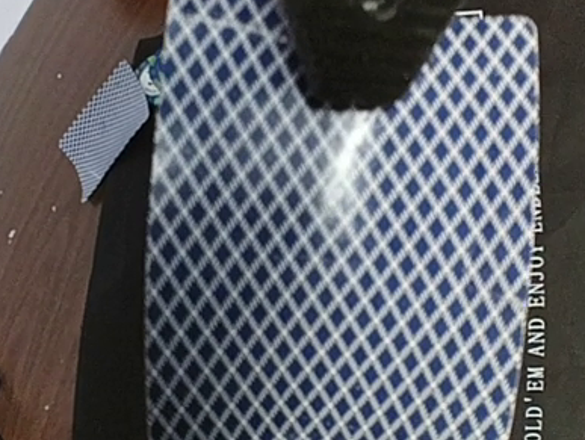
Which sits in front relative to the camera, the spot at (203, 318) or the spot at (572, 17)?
spot at (203, 318)
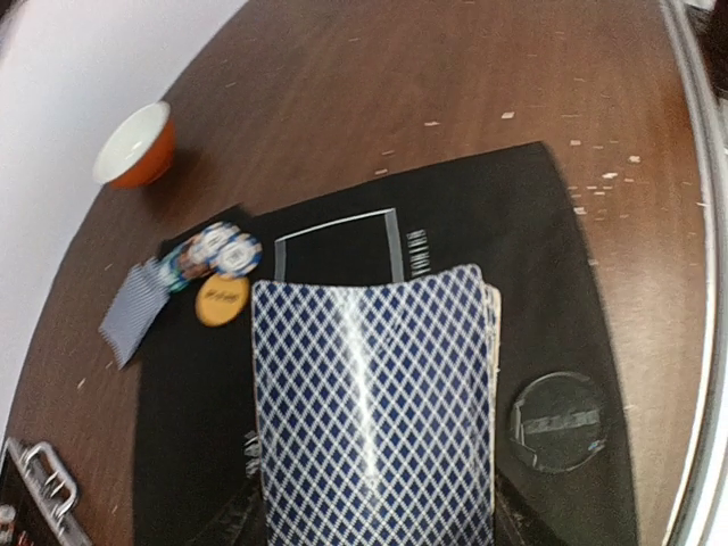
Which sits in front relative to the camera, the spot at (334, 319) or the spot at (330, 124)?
spot at (334, 319)
